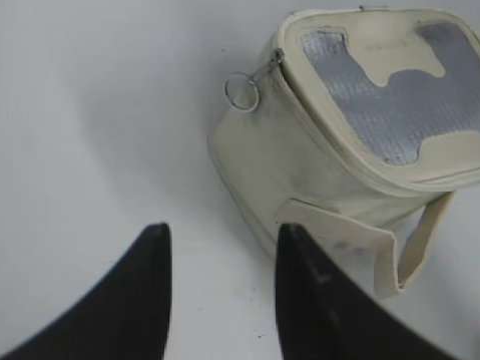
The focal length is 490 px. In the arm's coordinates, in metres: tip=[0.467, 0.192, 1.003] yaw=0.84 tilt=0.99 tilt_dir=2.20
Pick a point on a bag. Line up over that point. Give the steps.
Bag: at (370, 112)
Spot straight below the gripper: below the image
Offset right in the image ≈ 0.139 m
Offset up in the image ≈ 0.152 m
Image right, in the arm's axes = (cos(yaw), sin(yaw)) = (cos(0.84), sin(0.84)) = (0.667, 0.745)
Image up, in the arm's axes = (-sin(yaw), cos(yaw)) = (-0.745, 0.667)
Move = offset right × image right + offset up × image up = 0.139 × (0.667, 0.745) + 0.152 × (-0.745, 0.667) = (-0.021, 0.205) m
Goal = tip + move = (0.467, 0.192) + (-0.021, 0.205) = (0.446, 0.397) m
Distance to move = √((-0.021)² + 0.205²) = 0.206 m
Lined up before moving (within 0.02 m)? 0.206 ≥ 0.02, so no
